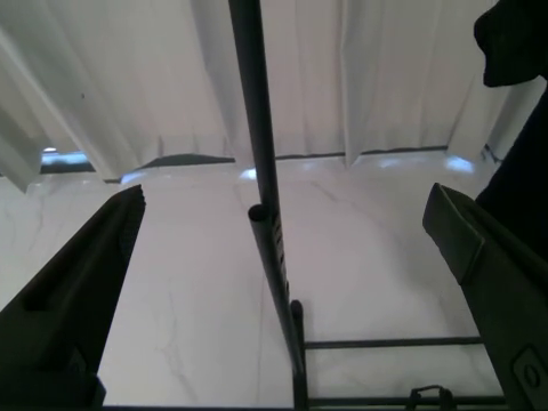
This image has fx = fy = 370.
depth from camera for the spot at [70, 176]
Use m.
about 1.508 m
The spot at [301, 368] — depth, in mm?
about 969 mm
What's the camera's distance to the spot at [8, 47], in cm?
about 97.6 cm
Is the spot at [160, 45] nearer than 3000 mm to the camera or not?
yes
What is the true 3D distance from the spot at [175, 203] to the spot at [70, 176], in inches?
about 20.1 in
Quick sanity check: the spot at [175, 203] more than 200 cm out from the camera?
no
